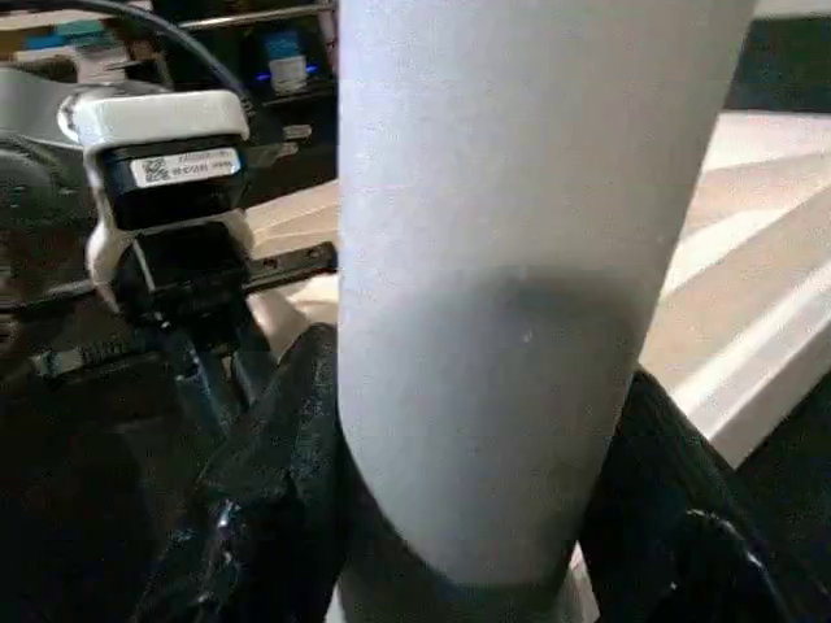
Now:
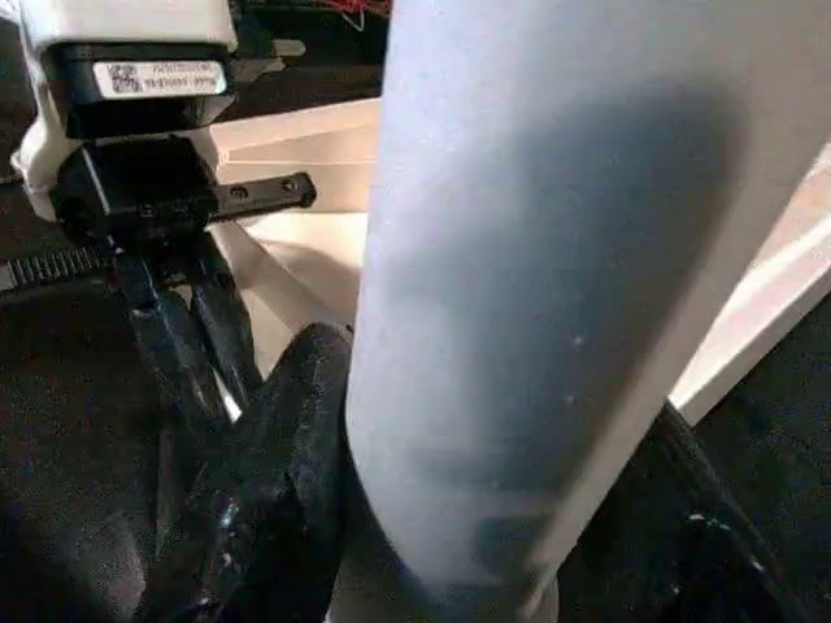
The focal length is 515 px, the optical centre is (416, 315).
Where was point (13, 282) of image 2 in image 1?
[81, 361]
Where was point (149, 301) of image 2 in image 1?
[191, 367]
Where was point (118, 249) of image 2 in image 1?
[165, 323]
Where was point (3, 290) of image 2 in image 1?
[73, 369]
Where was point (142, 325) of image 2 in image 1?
[185, 388]
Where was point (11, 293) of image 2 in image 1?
[79, 374]
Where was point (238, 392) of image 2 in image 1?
hidden
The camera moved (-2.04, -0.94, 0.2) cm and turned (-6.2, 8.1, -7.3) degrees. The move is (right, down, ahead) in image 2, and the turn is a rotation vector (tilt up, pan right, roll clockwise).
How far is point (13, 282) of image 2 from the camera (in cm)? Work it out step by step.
In image 1: (81, 361)
Lens distortion: small
Corrected for the turn = (81, 361) rotated by (6.2, -8.1, 7.3) degrees = (-34, 254)
Shift in x = -34 - 13 = -47 px
Pixels from centre = -34 - 416 = -450 px
Depth = (focal length * move right - pixels from centre * move ahead) / shift = (515 * (-2.04) - (-450) * 0.2) / (-47) = (-1050.6 - (-90)) / (-47) = -960.6 / (-47) = 20.4 cm
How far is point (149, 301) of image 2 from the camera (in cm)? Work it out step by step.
In image 1: (191, 367)
Lens distortion: small
Corrected for the turn = (191, 367) rotated by (6.2, -8.1, 7.3) degrees = (97, 277)
Shift in x = 97 - 149 = -52 px
Pixels from centre = 97 - 416 = -319 px
Depth = (focal length * move right - pixels from centre * move ahead) / shift = (515 * (-2.04) - (-319) * 0.2) / (-52) = (-1050.6 - (-63.8)) / (-52) = -986.8 / (-52) = 19.0 cm
